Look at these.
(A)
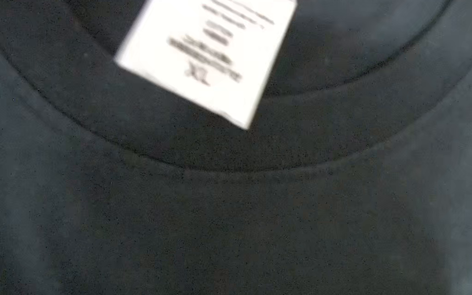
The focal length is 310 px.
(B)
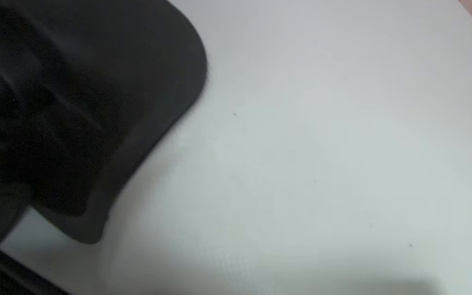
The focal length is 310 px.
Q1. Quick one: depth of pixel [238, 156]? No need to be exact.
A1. 92 mm

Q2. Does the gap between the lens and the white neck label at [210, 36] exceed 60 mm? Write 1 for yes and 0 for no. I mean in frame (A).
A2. 1

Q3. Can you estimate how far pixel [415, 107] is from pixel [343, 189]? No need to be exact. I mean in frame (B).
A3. 78 mm

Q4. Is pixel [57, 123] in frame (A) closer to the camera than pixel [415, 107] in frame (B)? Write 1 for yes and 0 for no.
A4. 1

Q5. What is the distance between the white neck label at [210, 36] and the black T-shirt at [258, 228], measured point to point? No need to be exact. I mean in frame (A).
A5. 51 mm

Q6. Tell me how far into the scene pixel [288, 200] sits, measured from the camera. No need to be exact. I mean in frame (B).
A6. 91 mm

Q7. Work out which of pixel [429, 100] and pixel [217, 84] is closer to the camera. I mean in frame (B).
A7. pixel [217, 84]

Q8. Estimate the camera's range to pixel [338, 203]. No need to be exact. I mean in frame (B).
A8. 97 mm

